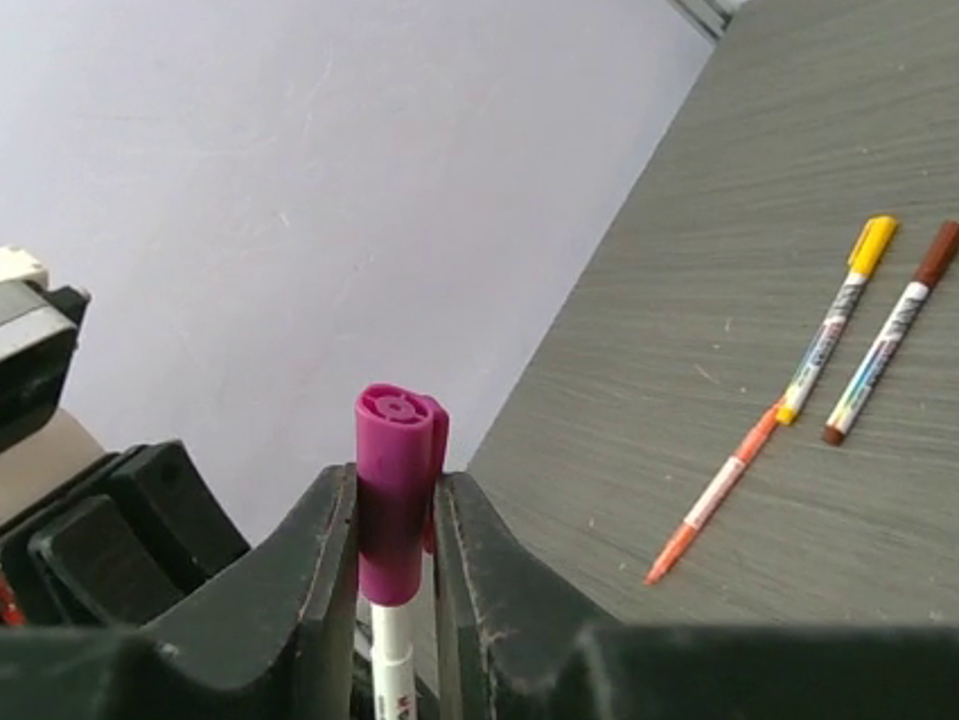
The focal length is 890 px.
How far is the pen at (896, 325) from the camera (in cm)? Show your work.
Physical size ≈ 13.8 cm
Edges: (827, 440), (958, 224)
Size in pixels = √((958 - 827)² + (440 - 224)²) = 253 px
Distance from the camera = focal length × physical size / size in pixels = 890 × 13.8 / 253 = 48.5 cm
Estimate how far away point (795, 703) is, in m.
0.032
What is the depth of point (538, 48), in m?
0.875
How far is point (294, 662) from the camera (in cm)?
7.1
